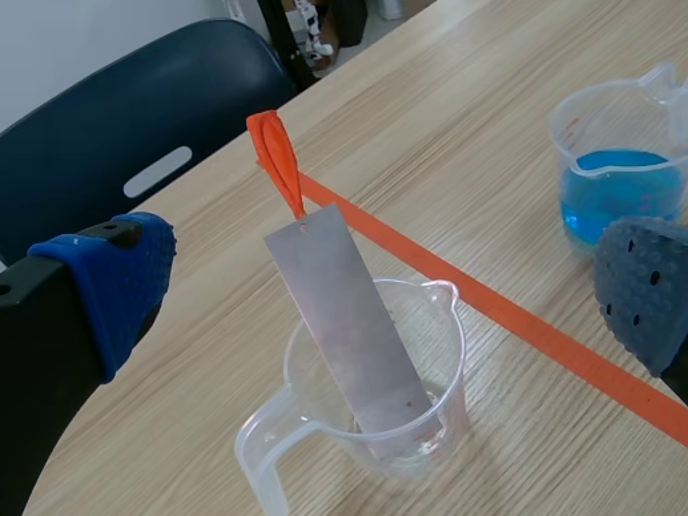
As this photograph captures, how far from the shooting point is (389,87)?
1.935 ft

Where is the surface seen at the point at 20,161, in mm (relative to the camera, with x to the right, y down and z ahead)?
(-394, -118, 622)

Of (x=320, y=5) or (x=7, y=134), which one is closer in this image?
(x=7, y=134)

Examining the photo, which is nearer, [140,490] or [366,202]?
[140,490]

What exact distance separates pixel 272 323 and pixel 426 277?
124 mm

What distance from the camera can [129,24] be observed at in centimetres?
141.5

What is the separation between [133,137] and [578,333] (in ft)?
1.953

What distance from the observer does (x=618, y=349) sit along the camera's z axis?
1.053ft

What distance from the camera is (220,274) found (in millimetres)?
459

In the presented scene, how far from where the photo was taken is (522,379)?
325 millimetres

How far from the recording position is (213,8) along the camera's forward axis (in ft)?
5.670

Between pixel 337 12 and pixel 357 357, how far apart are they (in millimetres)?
2269

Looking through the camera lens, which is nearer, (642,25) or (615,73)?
(615,73)

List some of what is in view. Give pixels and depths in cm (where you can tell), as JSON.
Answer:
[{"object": "clear cup", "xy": [442, 363]}, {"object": "chair", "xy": [105, 142], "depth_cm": 67.4}, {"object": "blue cup", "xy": [630, 161]}, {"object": "metal strip", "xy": [346, 322], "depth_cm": 29.3}]

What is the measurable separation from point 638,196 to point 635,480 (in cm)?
16.4

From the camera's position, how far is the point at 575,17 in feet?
1.914

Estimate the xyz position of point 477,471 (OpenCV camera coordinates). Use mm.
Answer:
(75, 120, 297)

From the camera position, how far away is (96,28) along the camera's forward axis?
1.319 metres
